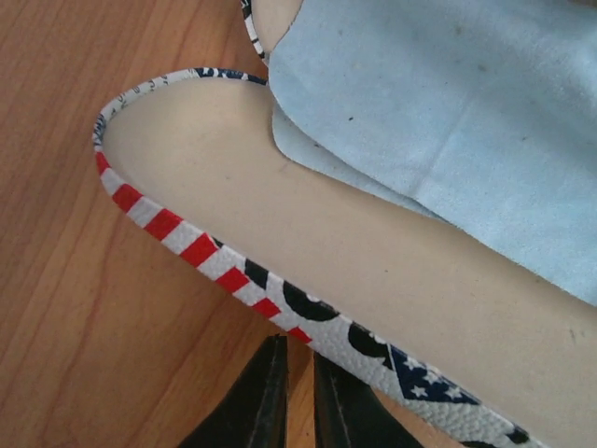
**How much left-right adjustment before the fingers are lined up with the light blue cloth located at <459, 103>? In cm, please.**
Right by 4.2 centimeters

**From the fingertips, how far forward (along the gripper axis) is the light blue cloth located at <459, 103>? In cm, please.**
Approximately 3.0 centimeters

